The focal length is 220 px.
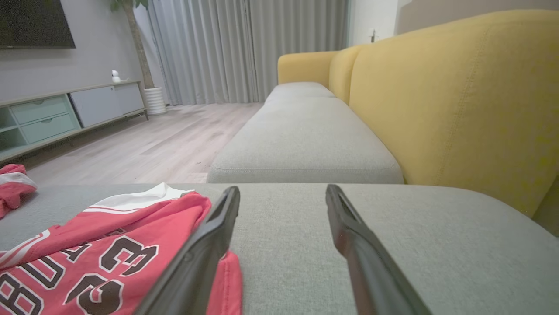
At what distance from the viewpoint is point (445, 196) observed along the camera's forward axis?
0.375 meters

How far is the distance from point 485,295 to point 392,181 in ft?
1.244

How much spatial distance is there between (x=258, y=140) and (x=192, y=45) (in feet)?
11.417

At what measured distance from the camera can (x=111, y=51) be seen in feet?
8.451

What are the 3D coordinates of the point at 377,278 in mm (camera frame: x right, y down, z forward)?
(28, 30, 61)

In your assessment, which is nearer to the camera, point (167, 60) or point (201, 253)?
point (201, 253)

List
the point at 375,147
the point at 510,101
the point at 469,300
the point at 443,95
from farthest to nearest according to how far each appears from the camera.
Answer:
the point at 375,147 > the point at 443,95 > the point at 510,101 > the point at 469,300

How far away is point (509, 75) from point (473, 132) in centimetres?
11.7

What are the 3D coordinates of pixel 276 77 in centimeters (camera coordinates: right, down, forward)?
(-5.1, -153.8, 339.2)

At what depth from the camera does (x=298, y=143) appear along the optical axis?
653mm

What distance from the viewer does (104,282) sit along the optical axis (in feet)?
0.685

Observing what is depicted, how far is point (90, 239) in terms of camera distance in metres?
0.257

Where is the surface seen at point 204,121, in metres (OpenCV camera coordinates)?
(-0.891, -0.634, 2.542)

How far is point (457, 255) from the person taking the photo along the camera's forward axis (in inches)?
9.69

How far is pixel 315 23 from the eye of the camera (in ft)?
9.932

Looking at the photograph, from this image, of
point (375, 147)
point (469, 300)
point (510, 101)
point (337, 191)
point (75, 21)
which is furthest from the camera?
point (75, 21)

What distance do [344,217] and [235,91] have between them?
12.507 feet

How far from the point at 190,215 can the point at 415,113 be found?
0.607m

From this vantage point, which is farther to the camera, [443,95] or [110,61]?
[110,61]

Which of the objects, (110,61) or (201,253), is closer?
(201,253)

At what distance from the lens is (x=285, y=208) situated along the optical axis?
0.338m

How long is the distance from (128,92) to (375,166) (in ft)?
9.487

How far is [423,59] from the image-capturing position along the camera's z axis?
21.50 inches
